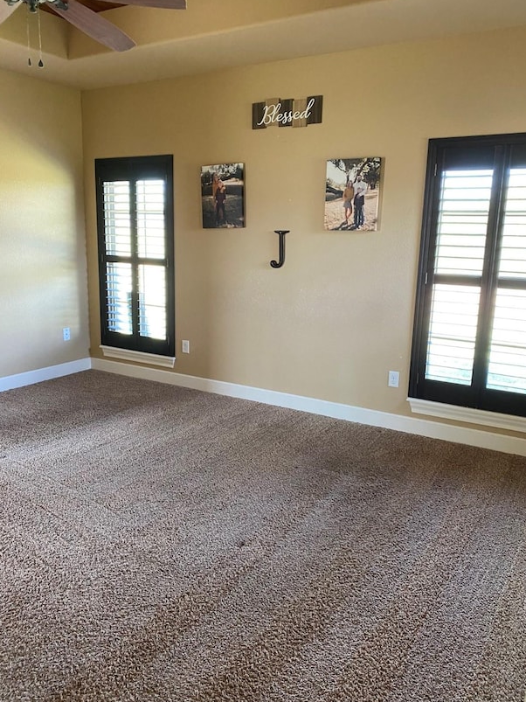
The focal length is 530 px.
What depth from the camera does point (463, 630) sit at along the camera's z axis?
1997 millimetres

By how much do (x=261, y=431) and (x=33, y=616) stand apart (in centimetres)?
211

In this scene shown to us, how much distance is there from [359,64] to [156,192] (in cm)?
200

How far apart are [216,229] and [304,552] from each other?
9.46 feet

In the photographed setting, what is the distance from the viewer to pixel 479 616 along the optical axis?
2072 millimetres

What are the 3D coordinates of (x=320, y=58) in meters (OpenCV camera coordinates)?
(0.41, -2.09, 3.80)

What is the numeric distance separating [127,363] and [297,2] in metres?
3.45

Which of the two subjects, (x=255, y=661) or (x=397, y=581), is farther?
(x=397, y=581)

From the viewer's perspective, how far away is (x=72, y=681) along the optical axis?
172 centimetres

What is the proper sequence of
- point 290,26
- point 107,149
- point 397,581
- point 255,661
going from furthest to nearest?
point 107,149 → point 290,26 → point 397,581 → point 255,661

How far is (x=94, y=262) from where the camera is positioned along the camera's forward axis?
5285mm

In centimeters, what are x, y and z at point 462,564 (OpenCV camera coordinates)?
(90, 97, 240)

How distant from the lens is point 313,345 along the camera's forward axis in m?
4.21

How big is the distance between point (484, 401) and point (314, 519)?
1.56m

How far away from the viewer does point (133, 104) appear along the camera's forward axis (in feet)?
15.5

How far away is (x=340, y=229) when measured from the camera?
3.90m

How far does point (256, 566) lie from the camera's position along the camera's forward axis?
7.70ft

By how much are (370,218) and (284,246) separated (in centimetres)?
72

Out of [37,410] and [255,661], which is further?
[37,410]

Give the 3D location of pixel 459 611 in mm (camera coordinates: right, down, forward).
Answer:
(778, 1034, 2101)

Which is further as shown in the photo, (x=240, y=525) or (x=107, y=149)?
(x=107, y=149)

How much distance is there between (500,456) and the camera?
11.5 feet

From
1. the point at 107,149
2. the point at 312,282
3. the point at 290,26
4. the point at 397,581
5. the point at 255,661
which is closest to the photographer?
the point at 255,661
